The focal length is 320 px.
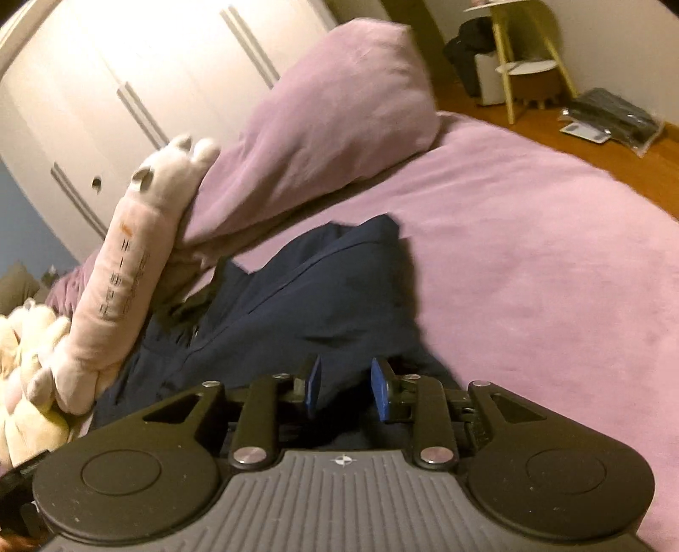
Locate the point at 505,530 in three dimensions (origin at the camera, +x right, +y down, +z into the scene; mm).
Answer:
(26, 39, 34)

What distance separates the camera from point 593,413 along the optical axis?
0.415ft

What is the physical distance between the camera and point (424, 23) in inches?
81.42

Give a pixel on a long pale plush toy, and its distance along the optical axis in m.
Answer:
(127,263), 0.465 m

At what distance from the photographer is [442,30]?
1928mm

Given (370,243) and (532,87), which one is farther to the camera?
(532,87)

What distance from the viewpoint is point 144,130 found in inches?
59.95

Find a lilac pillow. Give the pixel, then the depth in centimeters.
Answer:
(331, 127), 41.4 centimeters

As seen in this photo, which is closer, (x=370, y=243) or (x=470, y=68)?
(x=370, y=243)

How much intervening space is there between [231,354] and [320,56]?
0.475m

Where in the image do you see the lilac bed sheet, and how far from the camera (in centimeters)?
(530, 254), 22.7 centimeters

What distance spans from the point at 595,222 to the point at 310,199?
396mm

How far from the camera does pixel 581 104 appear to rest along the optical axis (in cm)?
106.8

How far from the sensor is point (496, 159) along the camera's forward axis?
346 millimetres

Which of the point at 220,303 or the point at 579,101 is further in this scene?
the point at 579,101

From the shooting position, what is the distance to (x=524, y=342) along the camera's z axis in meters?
0.184

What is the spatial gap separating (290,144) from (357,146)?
0.330ft

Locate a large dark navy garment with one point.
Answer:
[296, 306]

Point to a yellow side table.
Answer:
[527,68]

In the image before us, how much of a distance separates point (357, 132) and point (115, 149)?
199.8 cm

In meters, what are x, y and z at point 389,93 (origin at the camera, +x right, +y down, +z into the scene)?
(0.066, -0.287, 0.401)

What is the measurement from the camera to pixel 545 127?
1281 mm
